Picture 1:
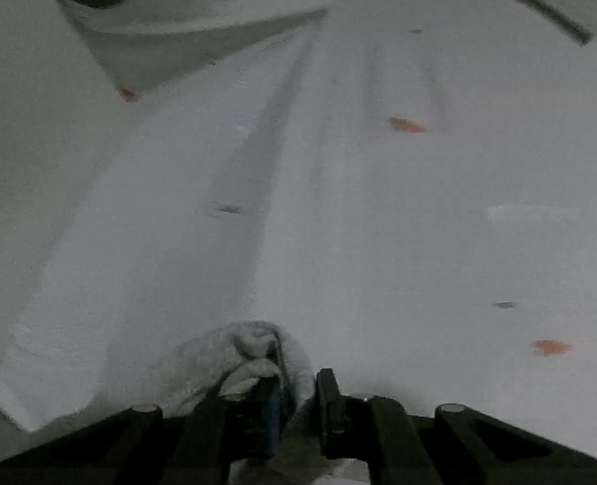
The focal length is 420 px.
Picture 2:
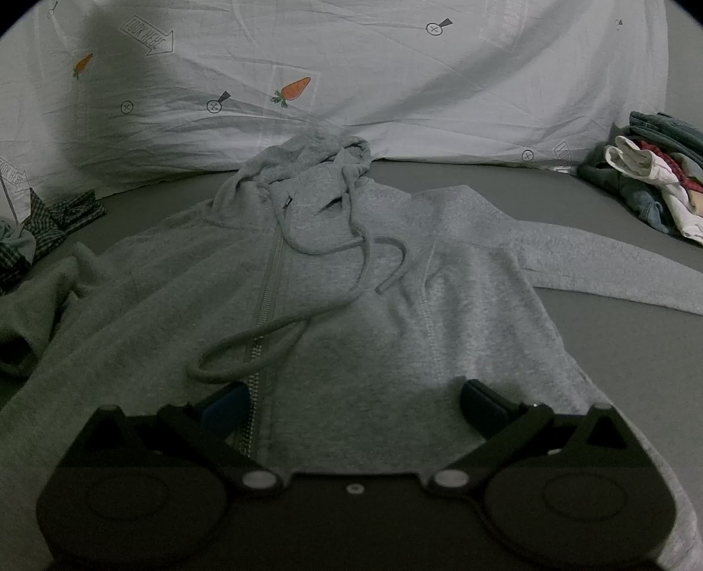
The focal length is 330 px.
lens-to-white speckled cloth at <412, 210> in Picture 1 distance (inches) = 27.5
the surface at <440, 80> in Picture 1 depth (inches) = 31.0
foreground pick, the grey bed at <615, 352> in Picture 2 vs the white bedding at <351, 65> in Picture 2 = grey bed
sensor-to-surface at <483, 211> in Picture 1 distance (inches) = 27.3
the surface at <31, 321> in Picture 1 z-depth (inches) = 24.9
